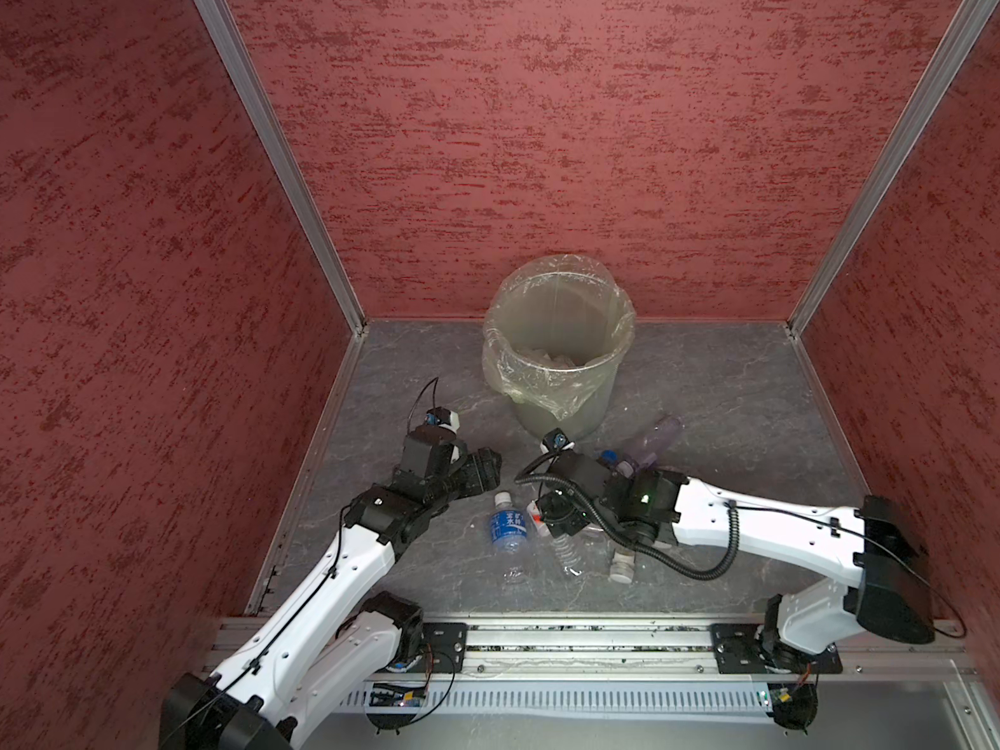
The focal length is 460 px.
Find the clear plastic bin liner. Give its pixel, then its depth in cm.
(555, 323), 102.4 cm
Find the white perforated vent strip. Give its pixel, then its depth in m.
(348, 700), 0.562 m
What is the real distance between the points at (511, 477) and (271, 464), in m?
0.477
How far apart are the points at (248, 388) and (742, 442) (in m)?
0.997
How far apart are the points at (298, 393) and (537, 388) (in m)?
0.579
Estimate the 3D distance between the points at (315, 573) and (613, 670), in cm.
50.8
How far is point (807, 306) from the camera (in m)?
1.194
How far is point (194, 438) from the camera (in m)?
0.718
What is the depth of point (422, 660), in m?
0.742
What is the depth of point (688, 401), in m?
1.082
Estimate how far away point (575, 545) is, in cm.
86.8
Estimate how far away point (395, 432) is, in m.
1.035
